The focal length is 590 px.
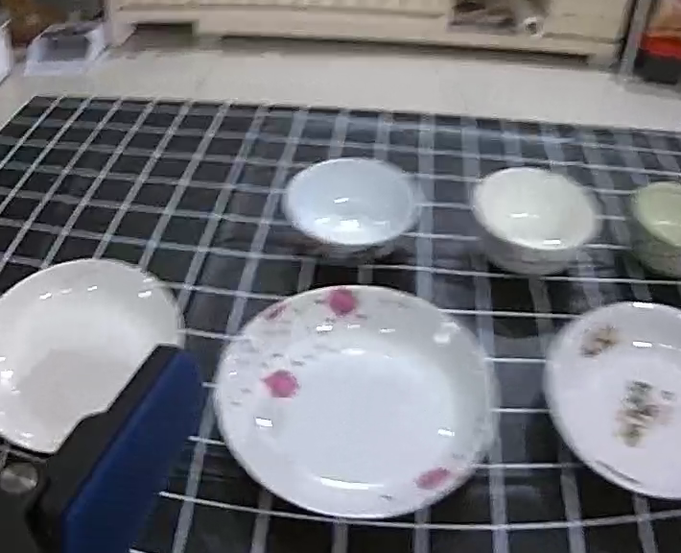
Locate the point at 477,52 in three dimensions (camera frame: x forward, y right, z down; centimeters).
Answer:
(182.2, 44.8, -74.7)

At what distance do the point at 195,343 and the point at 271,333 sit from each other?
72 mm

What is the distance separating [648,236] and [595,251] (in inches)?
2.68

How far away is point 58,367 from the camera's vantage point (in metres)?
0.432

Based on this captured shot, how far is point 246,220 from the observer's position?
1.882ft

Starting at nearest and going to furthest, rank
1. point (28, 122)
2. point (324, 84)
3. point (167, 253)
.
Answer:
point (167, 253) < point (28, 122) < point (324, 84)

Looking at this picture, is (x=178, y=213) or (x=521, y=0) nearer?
(x=178, y=213)

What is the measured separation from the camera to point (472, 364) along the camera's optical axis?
414 millimetres

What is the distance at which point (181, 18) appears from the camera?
177.3cm

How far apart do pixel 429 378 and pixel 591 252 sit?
231mm

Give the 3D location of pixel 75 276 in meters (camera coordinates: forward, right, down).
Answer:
(0.479, -0.234, 0.007)

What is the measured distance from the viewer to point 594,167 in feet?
2.099

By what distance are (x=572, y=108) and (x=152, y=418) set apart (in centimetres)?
174.1

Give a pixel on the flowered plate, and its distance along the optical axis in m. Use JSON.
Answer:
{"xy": [354, 398], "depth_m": 0.427}

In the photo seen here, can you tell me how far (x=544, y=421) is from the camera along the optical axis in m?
0.414

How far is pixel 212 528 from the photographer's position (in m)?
0.360

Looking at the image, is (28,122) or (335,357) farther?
(28,122)

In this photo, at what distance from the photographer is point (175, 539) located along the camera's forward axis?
35.4 centimetres

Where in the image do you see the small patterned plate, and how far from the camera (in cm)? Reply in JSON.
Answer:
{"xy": [637, 394], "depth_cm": 41.3}
